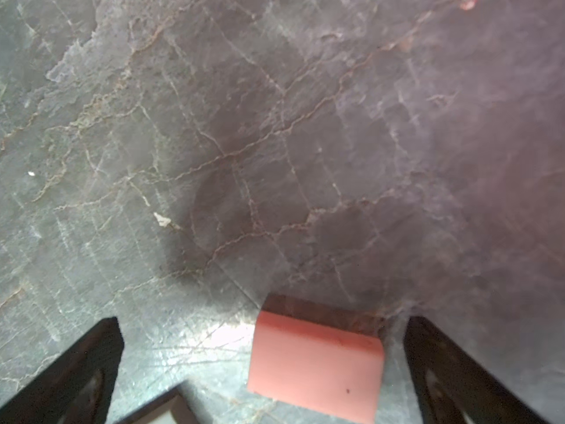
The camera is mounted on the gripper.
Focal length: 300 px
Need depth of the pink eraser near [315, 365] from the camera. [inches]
4.0 in.

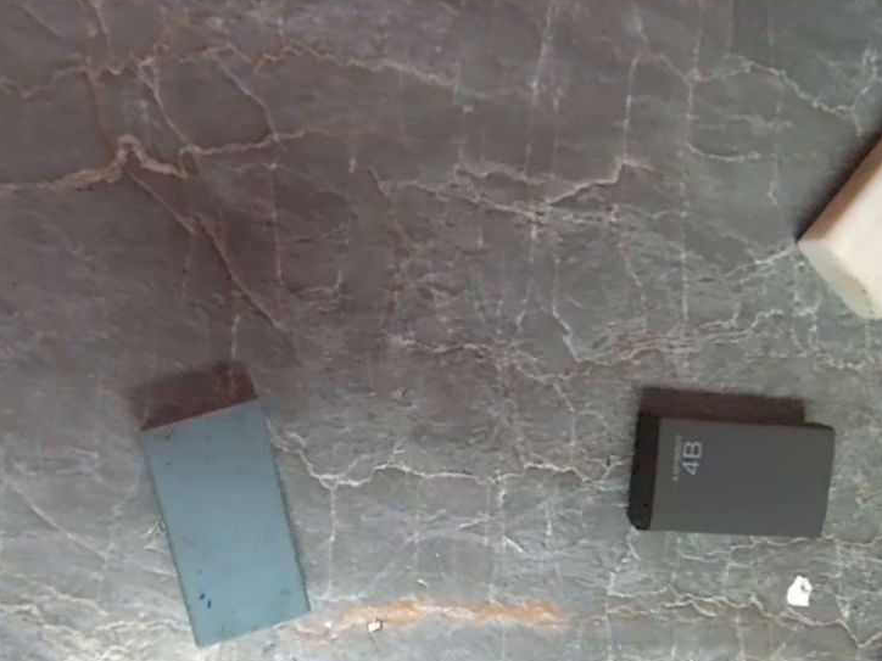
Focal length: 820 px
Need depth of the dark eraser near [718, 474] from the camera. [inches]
7.2 in.

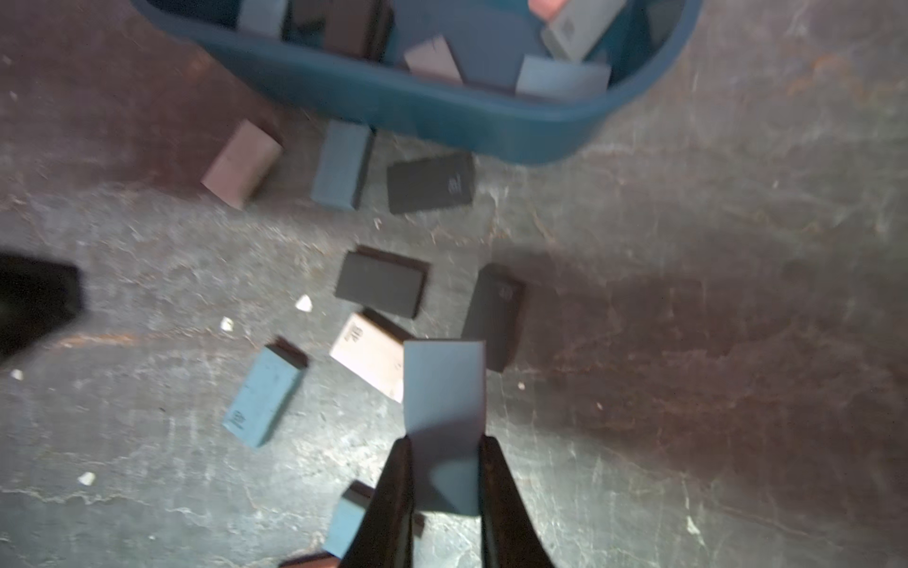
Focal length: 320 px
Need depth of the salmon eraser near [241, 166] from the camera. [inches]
7.3 in.

